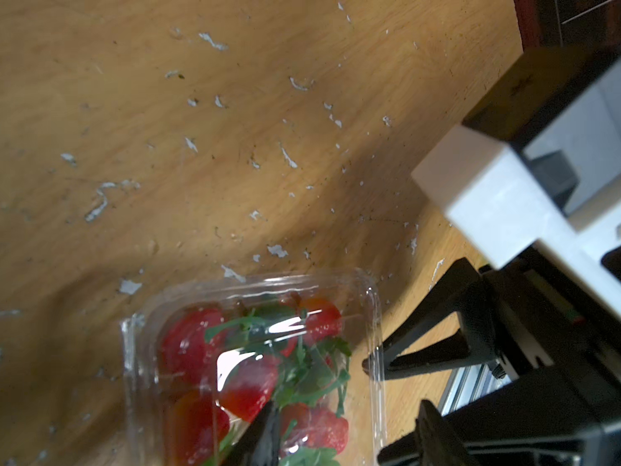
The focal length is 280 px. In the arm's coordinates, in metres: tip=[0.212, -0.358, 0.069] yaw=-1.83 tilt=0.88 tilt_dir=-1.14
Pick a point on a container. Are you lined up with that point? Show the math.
Container: pixel (227, 346)
Spot straight below the gripper: (338, 411)
Offset right in the image ≈ -0.019 m
Offset up in the image ≈ 0.015 m
Image right, in the arm's axes = (cos(yaw), sin(yaw)) = (cos(-1.83), sin(-1.83)) = (-0.256, -0.967)
Image up, in the arm's axes = (-sin(yaw), cos(yaw)) = (0.967, -0.256)
Move = offset right · image right + offset up · image up = -0.019 · (-0.256, -0.967) + 0.015 · (0.967, -0.256) = (0.019, 0.015) m
Goal = tip + move = (0.212, -0.358) + (0.019, 0.015) = (0.231, -0.343) m
Distance to move = √(0.019² + 0.015²) = 0.024 m
Lined up (within 0.02 m)? 0.024 ≥ 0.02, so no
